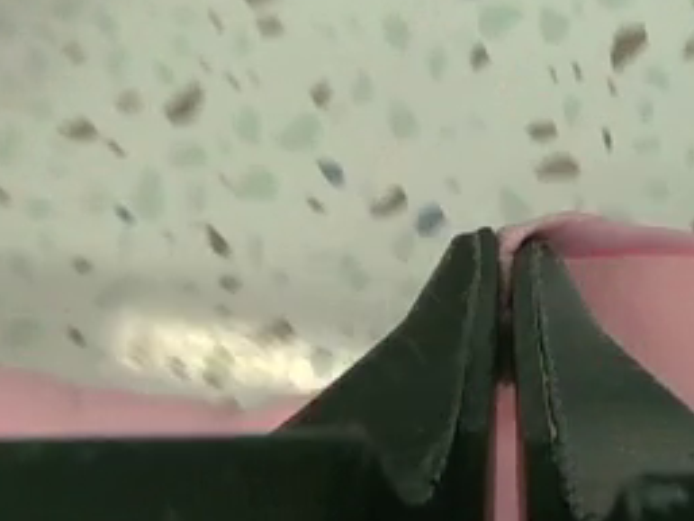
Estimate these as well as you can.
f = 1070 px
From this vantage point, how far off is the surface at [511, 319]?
11.4 cm
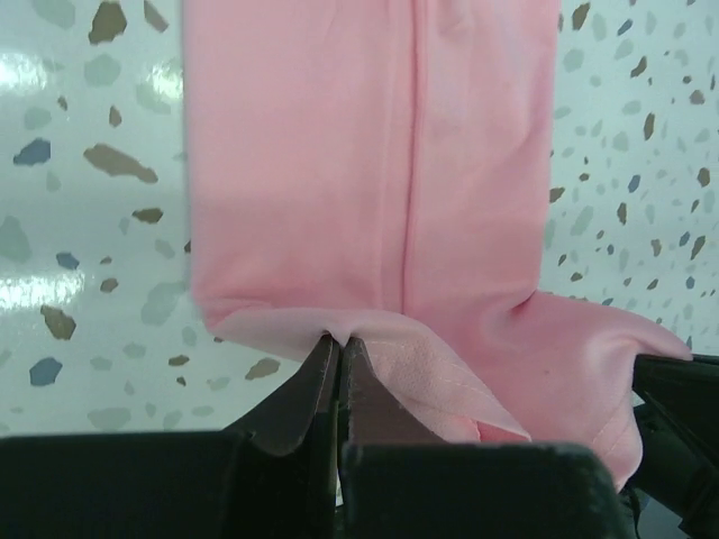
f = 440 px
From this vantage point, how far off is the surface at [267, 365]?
26.0 cm
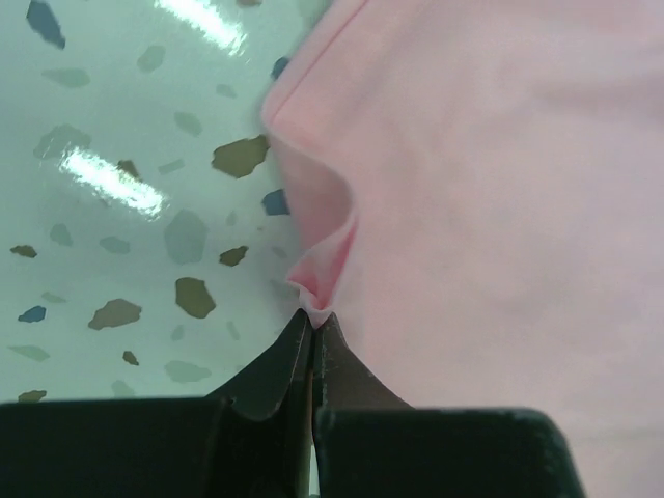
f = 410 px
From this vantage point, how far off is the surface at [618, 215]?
21.9 cm
